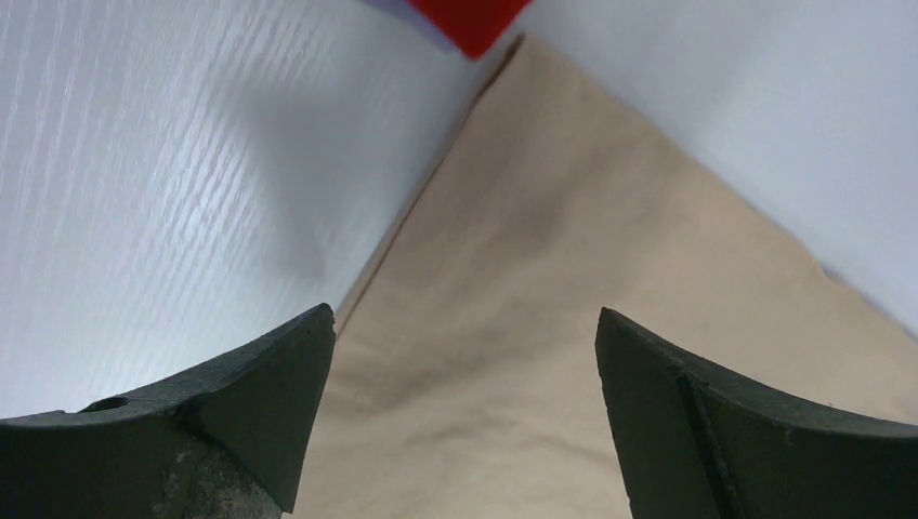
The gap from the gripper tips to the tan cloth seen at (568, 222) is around 2.2 in.
